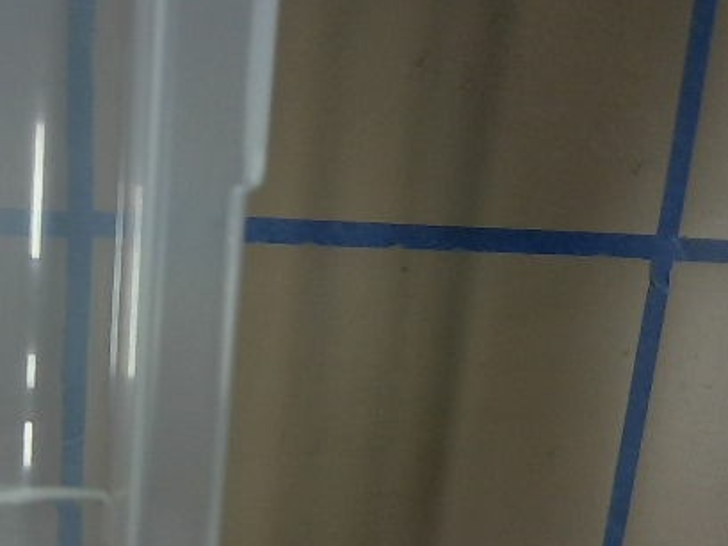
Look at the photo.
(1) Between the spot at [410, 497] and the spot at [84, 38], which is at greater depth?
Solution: spot at [410, 497]
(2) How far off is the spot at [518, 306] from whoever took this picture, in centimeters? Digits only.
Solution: 34.6
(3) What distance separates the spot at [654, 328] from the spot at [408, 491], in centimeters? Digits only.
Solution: 12.6
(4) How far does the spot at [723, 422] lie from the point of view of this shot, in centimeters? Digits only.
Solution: 38.5
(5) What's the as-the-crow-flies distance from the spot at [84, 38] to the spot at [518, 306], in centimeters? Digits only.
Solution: 19.8
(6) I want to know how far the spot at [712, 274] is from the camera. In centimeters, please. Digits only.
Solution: 36.5
